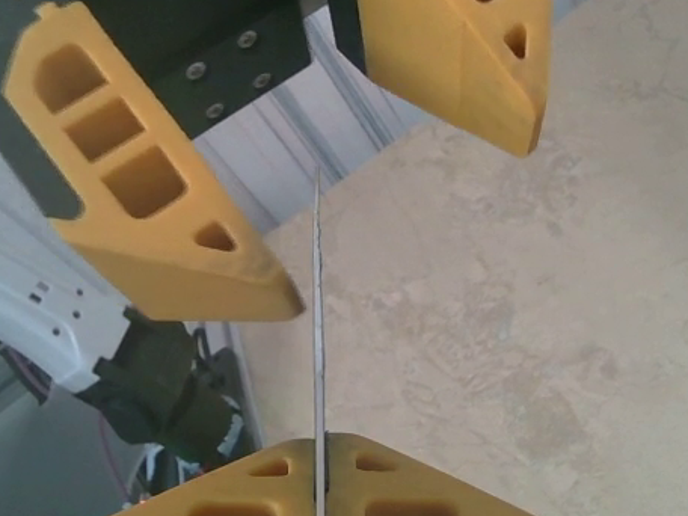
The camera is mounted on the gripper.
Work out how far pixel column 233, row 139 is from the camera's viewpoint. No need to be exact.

Somewhere near 29in.

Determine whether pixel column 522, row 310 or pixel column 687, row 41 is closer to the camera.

Pixel column 522, row 310 is nearer the lens.

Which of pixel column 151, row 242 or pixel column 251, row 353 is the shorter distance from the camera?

Pixel column 151, row 242 sits closer.

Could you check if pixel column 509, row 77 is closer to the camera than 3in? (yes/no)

no

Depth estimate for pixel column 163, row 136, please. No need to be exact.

4in.

